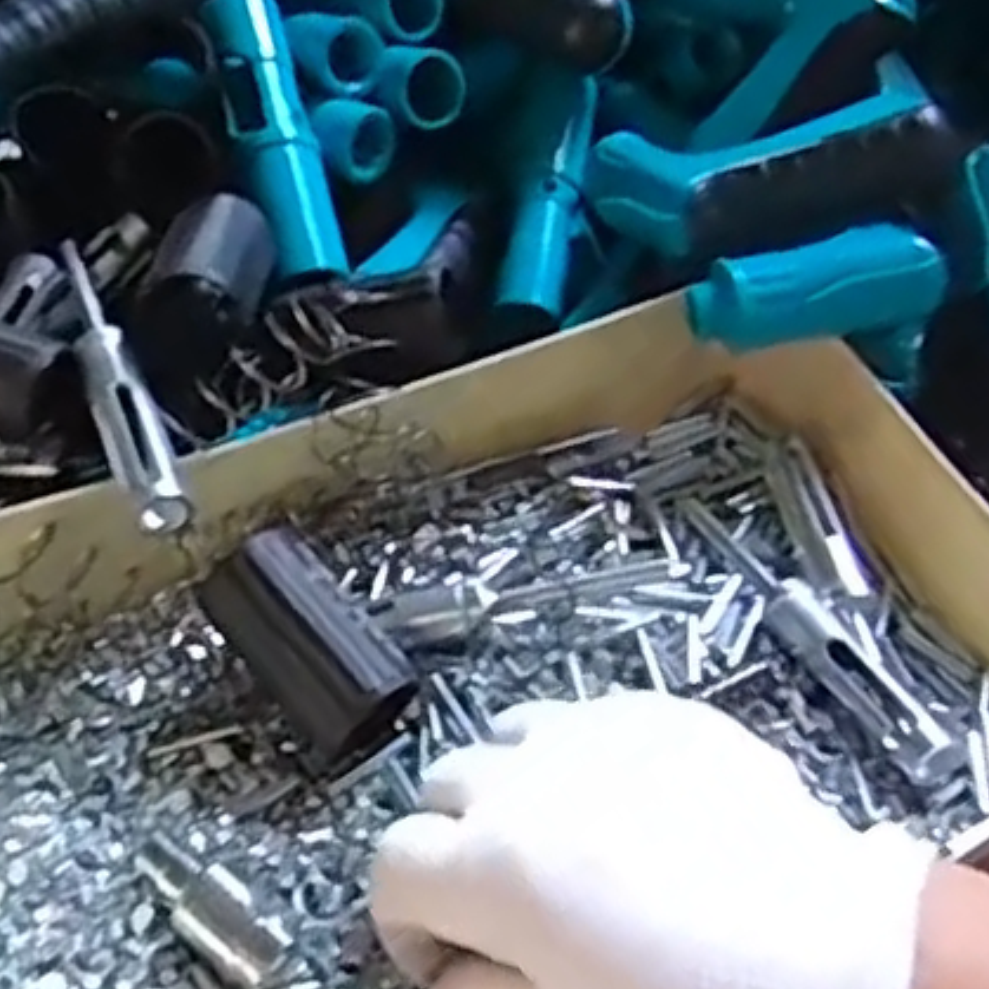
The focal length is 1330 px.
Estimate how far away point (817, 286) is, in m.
0.45
